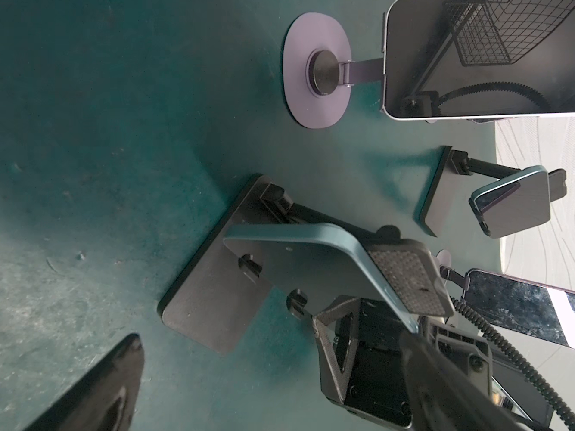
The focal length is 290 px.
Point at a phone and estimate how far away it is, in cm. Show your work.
Pixel: (558, 315)
Edge pixels: (524, 333), (538, 283)
Size in pixels = √((538 - 524)² + (333 - 283)²) = 52 px
Physical size ≈ 6.9 cm
Depth = focal length × physical size / size in pixels = 290 × 6.9 / 52 = 38.5 cm
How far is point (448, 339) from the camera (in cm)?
17.7
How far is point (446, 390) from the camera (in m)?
0.073
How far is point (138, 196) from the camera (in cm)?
16.6
